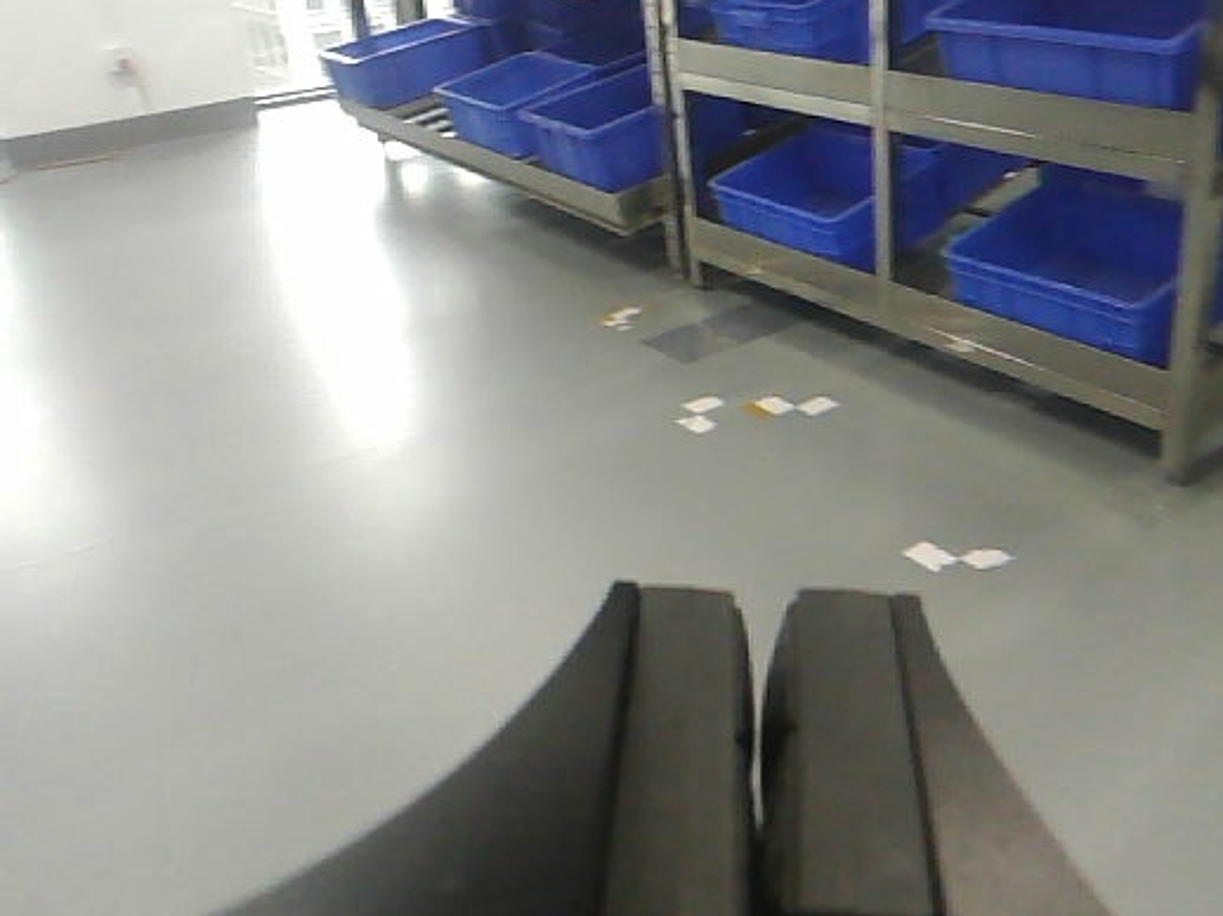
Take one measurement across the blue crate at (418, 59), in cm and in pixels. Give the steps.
True size ≈ 50.9 cm
Endpoints: (336, 84), (490, 39)
Size in the image = √((490 - 336)² + (84 - 39)²) = 160 px
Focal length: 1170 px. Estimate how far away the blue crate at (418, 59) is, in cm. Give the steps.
Depth = focal length · true size / size in the image = 1170 · 50.9 / 160 = 372.2 cm
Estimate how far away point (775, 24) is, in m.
2.28
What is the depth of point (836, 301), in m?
2.31
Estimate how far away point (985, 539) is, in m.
1.71
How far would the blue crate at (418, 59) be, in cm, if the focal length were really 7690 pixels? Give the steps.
Depth = focal length · true size / size in the image = 7690 · 50.9 / 160 = 2446.4 cm
